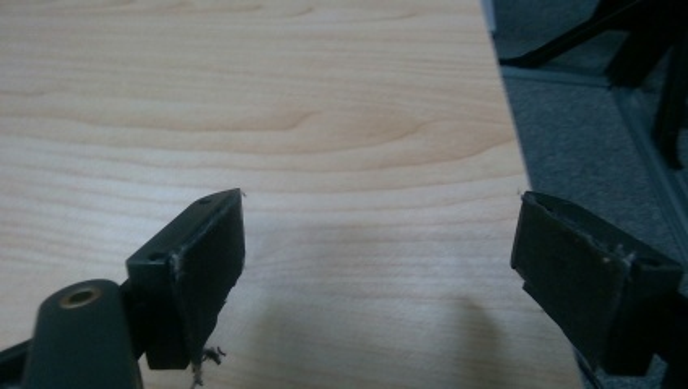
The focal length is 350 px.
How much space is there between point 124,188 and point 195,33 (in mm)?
114

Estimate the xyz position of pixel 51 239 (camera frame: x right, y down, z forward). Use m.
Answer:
(-0.105, 0.016, 0.125)

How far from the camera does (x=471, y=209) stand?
0.134 meters

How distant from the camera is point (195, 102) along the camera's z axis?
0.169 metres

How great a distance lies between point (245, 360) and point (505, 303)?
0.082 metres

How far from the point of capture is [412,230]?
12.8 cm

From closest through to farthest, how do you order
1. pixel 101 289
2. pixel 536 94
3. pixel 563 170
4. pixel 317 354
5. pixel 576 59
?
pixel 101 289 → pixel 317 354 → pixel 563 170 → pixel 536 94 → pixel 576 59

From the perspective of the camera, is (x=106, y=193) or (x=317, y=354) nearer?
(x=317, y=354)

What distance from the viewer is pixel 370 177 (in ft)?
0.468

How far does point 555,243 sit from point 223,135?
0.435 ft

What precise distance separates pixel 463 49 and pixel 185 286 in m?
0.191

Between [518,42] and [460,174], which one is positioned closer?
[460,174]

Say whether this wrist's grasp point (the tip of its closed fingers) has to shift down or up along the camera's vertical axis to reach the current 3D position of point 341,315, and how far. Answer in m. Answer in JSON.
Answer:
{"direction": "down", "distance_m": 0.031}

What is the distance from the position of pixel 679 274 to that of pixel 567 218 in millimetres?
21

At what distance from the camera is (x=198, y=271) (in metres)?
0.070

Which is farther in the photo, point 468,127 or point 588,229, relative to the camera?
point 468,127

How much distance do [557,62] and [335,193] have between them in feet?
4.345

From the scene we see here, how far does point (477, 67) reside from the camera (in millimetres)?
187

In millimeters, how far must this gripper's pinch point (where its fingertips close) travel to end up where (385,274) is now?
22

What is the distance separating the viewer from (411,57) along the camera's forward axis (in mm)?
192

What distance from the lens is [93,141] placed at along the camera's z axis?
0.154m

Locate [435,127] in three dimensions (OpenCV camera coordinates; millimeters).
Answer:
(42, -30, 160)

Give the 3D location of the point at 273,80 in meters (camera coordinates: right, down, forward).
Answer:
(-0.036, -0.058, 0.180)

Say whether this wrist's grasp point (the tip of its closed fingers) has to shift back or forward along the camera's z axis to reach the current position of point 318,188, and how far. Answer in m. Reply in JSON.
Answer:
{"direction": "forward", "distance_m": 0.027}

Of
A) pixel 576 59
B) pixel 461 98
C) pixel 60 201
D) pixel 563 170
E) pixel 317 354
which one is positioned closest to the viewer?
pixel 317 354

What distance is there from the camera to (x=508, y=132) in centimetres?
15.9

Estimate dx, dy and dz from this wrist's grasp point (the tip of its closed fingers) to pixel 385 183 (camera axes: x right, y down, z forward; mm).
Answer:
(8, -11, 28)
